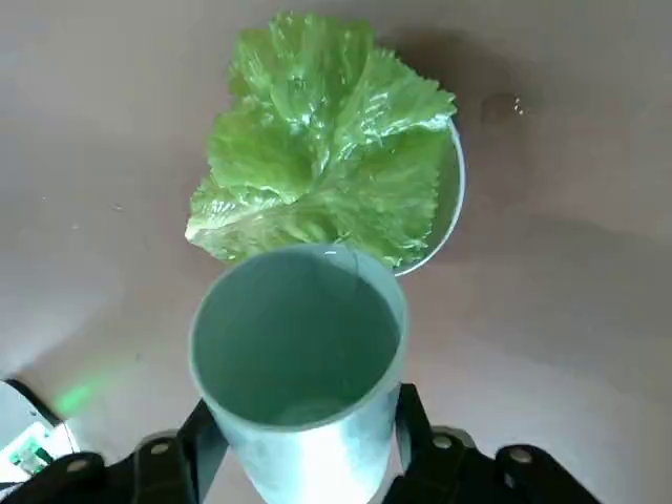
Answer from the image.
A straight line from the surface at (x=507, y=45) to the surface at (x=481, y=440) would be 0.27 meters long.
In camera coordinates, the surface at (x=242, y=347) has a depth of 0.15 meters.
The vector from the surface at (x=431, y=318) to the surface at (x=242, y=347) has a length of 0.16 meters.
